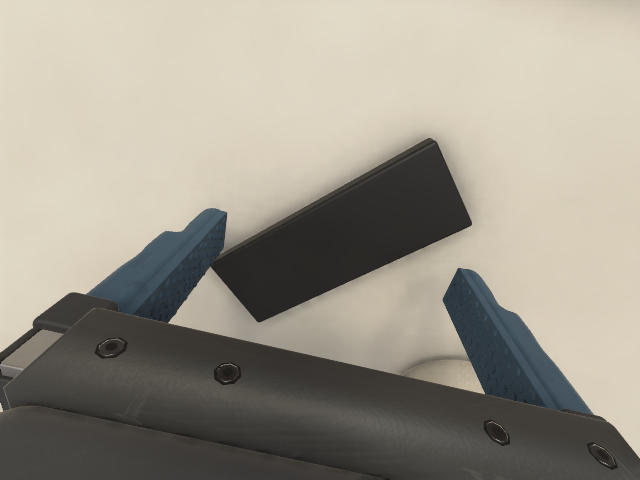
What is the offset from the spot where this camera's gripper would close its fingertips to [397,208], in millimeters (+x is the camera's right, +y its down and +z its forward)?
(30, -24, 9)

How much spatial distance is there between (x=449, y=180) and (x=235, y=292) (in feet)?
0.443

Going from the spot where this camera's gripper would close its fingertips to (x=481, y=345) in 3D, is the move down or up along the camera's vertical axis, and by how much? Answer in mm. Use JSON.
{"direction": "down", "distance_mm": 31}

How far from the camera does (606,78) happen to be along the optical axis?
0.461 ft

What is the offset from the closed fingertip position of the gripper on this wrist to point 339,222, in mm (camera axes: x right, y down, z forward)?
(1, -18, 15)

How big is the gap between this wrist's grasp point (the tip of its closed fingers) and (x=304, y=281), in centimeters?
4.1

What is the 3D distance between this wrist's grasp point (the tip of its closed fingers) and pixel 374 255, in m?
0.030

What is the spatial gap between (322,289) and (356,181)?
0.067m

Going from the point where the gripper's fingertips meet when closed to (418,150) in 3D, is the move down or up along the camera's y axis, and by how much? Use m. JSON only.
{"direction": "up", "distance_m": 0.050}

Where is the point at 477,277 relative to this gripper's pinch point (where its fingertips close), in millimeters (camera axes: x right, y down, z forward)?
(62, 9, -9)

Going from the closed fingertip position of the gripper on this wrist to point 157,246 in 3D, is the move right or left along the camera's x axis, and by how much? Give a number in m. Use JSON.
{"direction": "left", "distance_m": 0.065}

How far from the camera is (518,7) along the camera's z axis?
132 mm

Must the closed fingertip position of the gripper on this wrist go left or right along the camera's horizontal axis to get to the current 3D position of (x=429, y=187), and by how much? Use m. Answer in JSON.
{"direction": "right", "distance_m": 0.045}

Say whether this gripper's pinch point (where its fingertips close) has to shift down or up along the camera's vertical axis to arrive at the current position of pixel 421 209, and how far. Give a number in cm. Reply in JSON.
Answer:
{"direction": "up", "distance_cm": 2.4}

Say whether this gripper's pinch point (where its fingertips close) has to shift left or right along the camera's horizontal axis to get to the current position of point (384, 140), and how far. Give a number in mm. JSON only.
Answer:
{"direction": "right", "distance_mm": 23}

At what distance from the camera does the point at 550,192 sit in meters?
0.164

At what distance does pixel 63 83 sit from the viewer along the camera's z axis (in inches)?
6.18

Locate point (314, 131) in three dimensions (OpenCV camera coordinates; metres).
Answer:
(-0.003, -0.055, 0.159)

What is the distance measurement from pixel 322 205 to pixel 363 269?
0.044 metres

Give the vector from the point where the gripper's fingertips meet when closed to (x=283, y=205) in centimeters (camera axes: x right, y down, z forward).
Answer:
(-3.0, -2.8, 2.6)
